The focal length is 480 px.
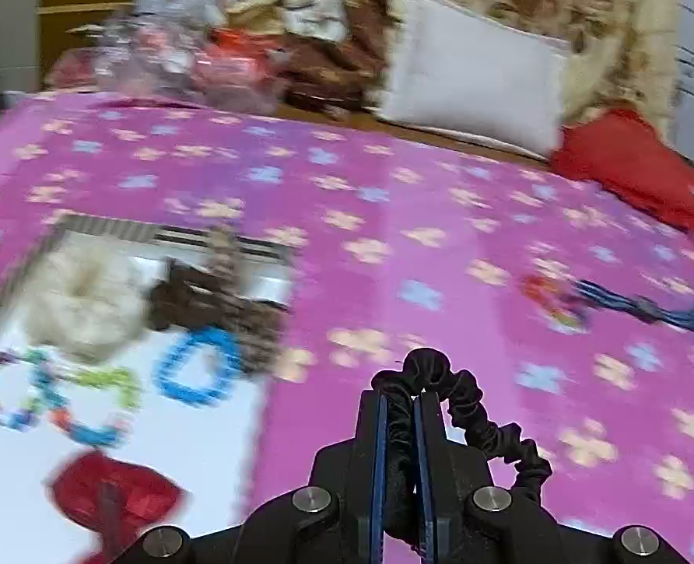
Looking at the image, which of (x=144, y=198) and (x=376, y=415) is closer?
(x=376, y=415)

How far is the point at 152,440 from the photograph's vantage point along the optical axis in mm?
269

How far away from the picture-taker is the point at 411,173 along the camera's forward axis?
667mm

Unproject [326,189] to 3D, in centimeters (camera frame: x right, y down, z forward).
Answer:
(-2.6, -11.4, 58.2)

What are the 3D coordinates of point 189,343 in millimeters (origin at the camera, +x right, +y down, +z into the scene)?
(-116, 44, 336)

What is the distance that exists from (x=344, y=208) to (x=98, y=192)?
29.3cm

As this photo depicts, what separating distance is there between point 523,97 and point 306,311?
32.34 inches

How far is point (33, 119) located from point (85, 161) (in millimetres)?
169

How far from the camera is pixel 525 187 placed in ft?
2.326

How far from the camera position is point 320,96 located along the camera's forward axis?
921 millimetres

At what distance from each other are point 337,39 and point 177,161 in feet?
1.717

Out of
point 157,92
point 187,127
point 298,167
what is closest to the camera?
point 298,167

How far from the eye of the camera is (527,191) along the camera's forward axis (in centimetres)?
69.6

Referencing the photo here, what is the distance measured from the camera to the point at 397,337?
38.5cm

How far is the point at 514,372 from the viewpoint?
372 mm

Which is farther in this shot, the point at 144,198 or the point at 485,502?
the point at 144,198

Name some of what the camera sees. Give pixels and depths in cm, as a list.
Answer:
- black scrunchie (457, 401): 13.4 cm
- pink bed (636, 377): 38.5 cm

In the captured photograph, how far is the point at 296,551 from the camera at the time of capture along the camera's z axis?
6.5cm
